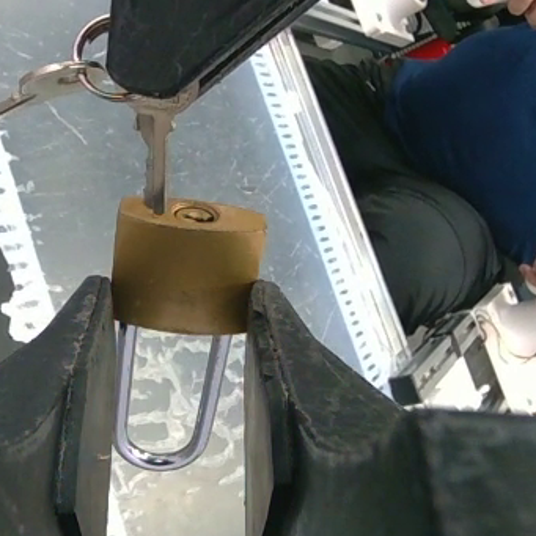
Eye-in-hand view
**need width of the brass padlock
Answer in millimeters. Roughly is fine.**
29

**Give an estimate of the distance between the brass padlock located at <186, 249> and the key located at <52, 80>. Answer in millimeters. Roughly is fine.**
40

**Find the distance between the key located at <52, 80> and the camera. Answer in millimeters. Roughly is fine.**
118

**Could you estimate how far the brass padlock is from the camera (millimeters)? Roughly is fine.**
131

